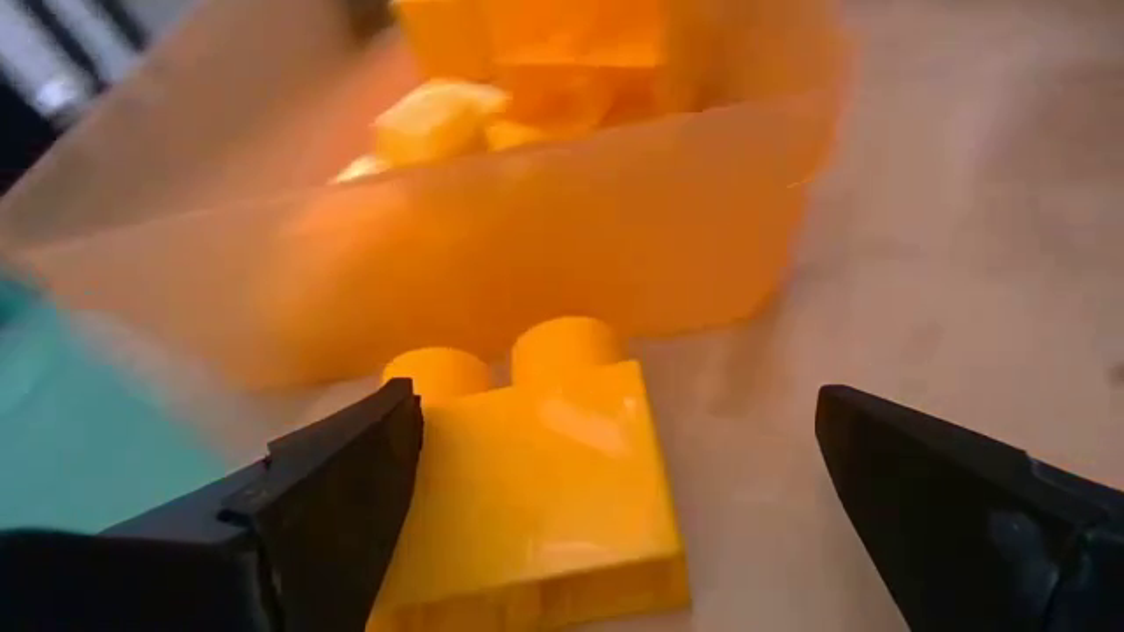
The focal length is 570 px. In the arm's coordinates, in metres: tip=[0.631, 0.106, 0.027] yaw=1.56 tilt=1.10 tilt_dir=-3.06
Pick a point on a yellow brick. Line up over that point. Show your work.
Yellow brick: pixel (525, 483)
Where the gripper would land: (618, 420)
Offset right in the image: about -0.017 m
Offset up in the image: about -0.012 m
Image right, in the arm's axes = (cos(yaw), sin(yaw)) = (cos(1.56), sin(1.56)) = (0.011, 1.000)
Image up, in the arm's axes = (-sin(yaw), cos(yaw)) = (-1.000, 0.011)
Move = offset right * image right + offset up * image up = -0.017 * (0.011, 1.000) + (-0.012) * (-1.000, 0.011) = (0.012, -0.017) m
New position = tip + move = (0.631, 0.106) + (0.012, -0.017) = (0.643, 0.089) m
Distance to move = sqrt(0.012^2 + (-0.017)^2) = 0.021 m
Lined up before moving (within 0.02 m)? 0.021 >= 0.02, so no
